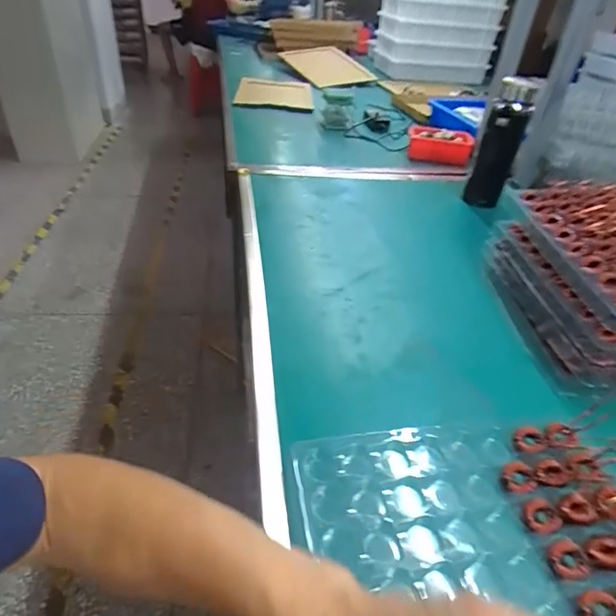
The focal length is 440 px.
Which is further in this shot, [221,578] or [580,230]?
[580,230]

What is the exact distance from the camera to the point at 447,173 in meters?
0.99

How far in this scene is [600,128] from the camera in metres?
0.91

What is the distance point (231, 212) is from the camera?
1.46 meters

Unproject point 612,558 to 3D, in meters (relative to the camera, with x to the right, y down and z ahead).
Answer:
(0.228, 0.187, 0.326)

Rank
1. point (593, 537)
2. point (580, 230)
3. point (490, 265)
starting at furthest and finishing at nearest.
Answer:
point (490, 265), point (580, 230), point (593, 537)

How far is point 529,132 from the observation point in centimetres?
85.4

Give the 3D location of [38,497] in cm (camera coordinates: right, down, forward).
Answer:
(-16.5, 11.6, 26.7)

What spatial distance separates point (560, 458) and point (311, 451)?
0.23 meters

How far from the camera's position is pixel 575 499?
1.184 ft

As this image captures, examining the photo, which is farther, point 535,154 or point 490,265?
point 535,154

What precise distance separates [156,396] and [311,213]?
2.809 ft

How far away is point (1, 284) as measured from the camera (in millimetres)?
1670

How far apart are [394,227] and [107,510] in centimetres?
61.4

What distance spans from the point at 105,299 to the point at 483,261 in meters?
1.48

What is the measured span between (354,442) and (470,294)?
1.083ft

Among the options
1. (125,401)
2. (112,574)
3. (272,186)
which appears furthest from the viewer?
(125,401)

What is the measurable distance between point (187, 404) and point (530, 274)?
3.492ft

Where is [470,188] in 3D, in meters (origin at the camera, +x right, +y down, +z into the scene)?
(0.333, -0.245, 0.891)

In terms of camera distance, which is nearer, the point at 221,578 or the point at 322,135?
the point at 221,578

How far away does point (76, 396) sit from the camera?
4.326 feet

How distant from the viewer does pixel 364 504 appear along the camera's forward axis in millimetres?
356

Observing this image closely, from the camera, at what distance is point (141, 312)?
1.71m
